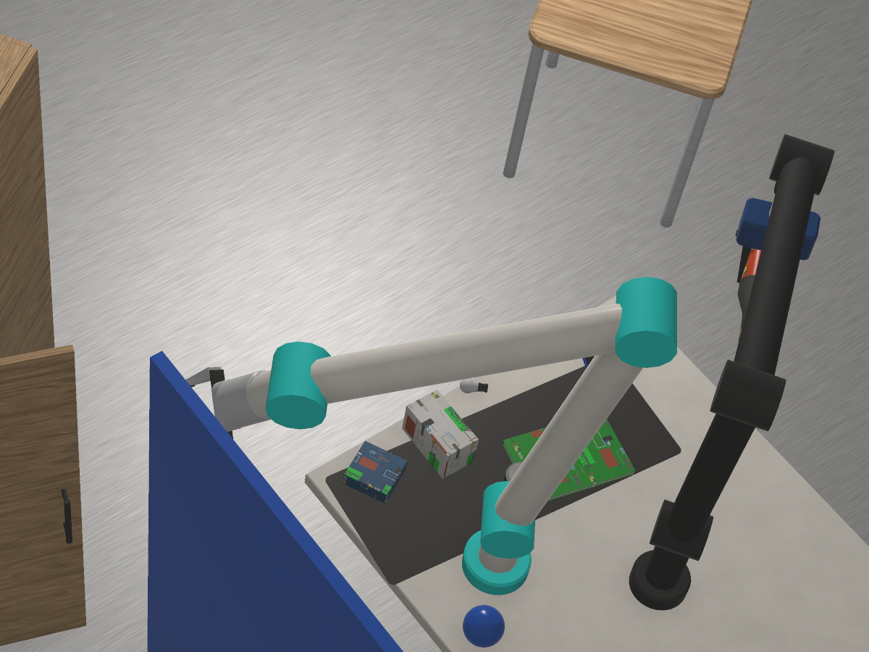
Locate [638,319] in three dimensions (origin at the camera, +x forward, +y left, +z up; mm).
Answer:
(2630, -271, 8)

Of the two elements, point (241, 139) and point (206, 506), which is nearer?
point (206, 506)

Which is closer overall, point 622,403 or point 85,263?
point 622,403

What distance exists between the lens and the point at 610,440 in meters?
3.386

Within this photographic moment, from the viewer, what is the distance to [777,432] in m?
4.250

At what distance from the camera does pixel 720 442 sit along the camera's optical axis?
8.907 ft

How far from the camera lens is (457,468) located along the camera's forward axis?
10.880 ft

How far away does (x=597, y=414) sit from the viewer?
280.0cm

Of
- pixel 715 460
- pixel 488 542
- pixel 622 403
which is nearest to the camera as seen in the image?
pixel 715 460

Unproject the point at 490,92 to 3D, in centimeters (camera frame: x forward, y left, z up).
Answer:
(474.1, -13.4, 55.9)

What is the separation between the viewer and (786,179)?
2998mm

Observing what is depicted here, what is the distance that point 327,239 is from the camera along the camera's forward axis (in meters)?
4.415

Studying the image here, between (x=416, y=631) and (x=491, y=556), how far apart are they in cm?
76.4

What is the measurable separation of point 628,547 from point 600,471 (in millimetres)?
145

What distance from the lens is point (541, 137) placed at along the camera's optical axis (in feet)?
15.337

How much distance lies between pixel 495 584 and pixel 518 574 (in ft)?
0.137

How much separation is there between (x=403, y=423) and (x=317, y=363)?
0.624 meters
